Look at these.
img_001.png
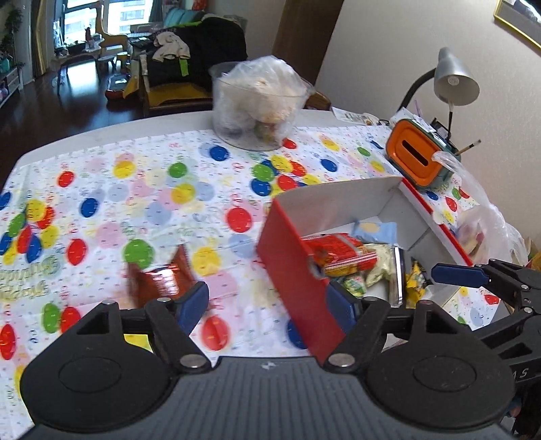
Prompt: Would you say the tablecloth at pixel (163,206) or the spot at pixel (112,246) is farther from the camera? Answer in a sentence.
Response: The tablecloth at pixel (163,206) sits farther back.

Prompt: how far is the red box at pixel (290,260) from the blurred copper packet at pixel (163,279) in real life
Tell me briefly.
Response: ~14.7 centimeters

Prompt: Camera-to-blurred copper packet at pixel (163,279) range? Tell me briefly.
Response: Roughly 26.0 centimeters from the viewpoint.

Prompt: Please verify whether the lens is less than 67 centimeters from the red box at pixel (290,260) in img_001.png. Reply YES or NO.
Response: YES

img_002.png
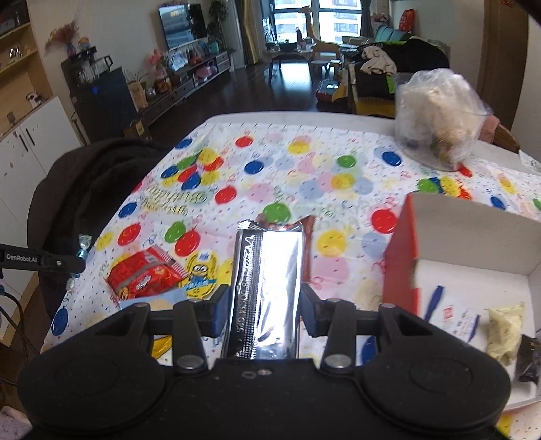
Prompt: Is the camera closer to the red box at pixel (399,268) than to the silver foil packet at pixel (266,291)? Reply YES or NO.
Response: NO

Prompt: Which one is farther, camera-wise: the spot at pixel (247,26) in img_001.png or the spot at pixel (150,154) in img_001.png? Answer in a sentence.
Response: The spot at pixel (247,26) in img_001.png is deeper.

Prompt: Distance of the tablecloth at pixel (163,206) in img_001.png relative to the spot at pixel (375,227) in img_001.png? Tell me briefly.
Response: approx 36.2 centimeters

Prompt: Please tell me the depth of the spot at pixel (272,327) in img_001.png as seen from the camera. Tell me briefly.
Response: 30.4 centimeters, roughly.

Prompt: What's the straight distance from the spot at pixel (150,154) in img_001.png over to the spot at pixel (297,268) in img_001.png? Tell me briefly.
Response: roughly 37.9 centimeters

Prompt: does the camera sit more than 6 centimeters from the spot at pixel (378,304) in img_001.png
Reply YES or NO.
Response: YES

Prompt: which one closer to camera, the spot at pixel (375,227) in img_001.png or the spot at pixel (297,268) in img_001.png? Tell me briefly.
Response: The spot at pixel (297,268) in img_001.png.

